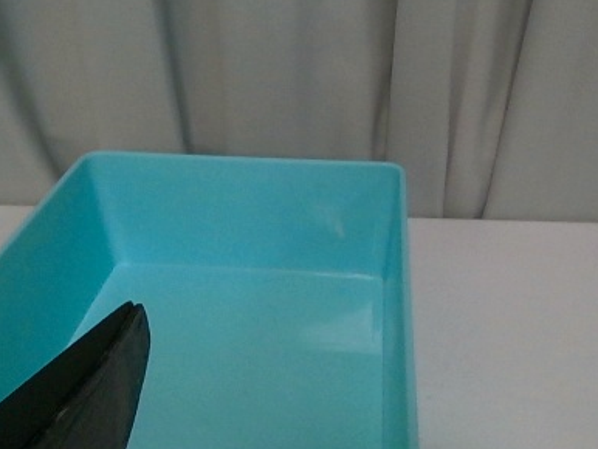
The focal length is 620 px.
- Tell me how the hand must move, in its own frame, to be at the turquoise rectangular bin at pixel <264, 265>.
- 6.2 cm left / 24.0 cm down / 31.8 cm forward
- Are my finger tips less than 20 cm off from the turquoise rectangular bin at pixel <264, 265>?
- no
